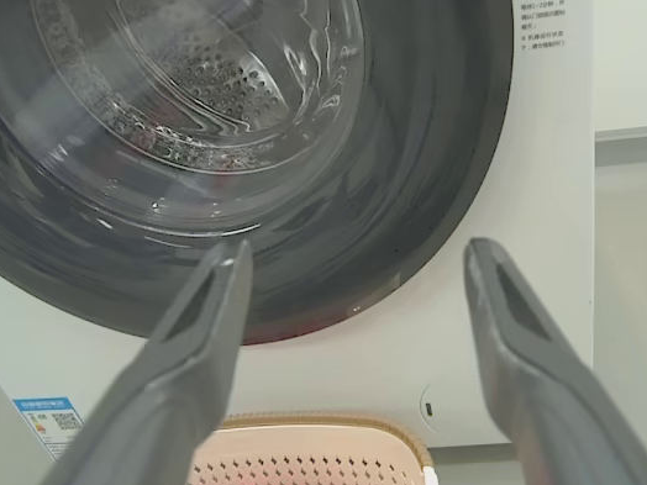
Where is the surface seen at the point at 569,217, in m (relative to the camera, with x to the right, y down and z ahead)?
(0.199, -0.020, 0.478)

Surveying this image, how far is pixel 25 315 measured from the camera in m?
0.619

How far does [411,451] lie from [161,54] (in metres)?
0.382

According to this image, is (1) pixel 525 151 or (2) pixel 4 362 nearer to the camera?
(1) pixel 525 151

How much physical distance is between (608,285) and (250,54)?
62.9 cm

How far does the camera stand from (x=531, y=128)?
441 mm

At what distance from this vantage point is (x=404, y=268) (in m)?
0.487

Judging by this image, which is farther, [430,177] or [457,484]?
[457,484]

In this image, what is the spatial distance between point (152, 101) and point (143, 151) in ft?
0.142

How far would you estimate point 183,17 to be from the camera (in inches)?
19.24

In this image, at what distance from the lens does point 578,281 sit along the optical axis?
0.511 meters

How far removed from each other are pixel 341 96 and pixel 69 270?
0.937 feet

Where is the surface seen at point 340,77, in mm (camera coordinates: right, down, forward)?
(13, -125, 462)

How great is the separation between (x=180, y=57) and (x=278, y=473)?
38.2cm

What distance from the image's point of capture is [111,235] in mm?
546

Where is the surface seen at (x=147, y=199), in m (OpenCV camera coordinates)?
(-0.150, -0.037, 0.541)

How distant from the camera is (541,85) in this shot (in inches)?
16.62

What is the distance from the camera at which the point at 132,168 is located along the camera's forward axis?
54.4cm

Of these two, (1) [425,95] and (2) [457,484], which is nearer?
(1) [425,95]

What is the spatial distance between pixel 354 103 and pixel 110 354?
1.156 feet

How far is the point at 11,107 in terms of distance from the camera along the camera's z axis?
1.732ft
